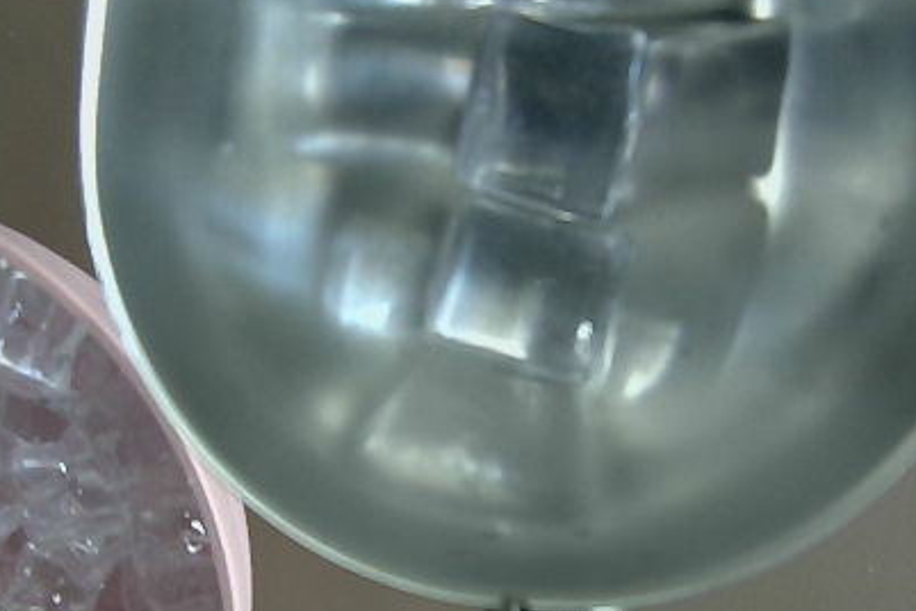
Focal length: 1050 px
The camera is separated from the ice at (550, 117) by 111 mm.
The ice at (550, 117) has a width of 17 mm.
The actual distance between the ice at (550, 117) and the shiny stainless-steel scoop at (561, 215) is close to 11 mm.
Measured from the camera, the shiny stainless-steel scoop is 111 mm away.
